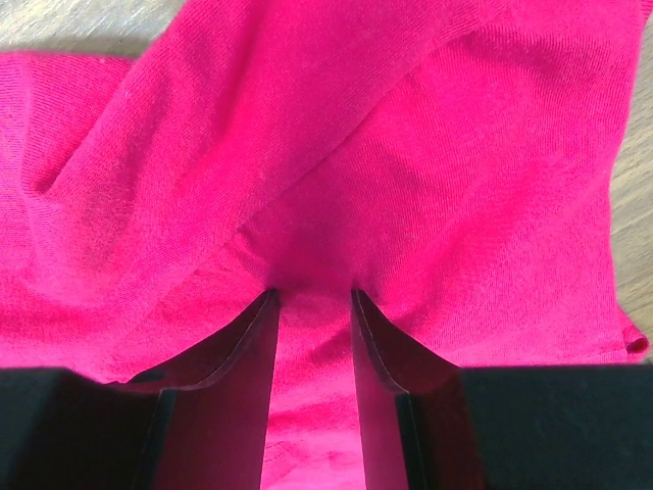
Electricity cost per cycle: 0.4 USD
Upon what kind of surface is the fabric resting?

The fabric is resting on a surface with a wood-grain appearance.

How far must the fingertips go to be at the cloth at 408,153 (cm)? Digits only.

6

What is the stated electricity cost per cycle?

The stated electricity cost per cycle is 0.4 USD.

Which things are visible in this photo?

A bright pink cloth, a wood-grain surface and the two dark jaws of a gripper are visible.

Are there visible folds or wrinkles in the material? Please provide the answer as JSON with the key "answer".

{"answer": "yes"}

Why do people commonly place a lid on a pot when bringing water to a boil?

A lid retains heat and steam, so the water comes to a boil more quickly.

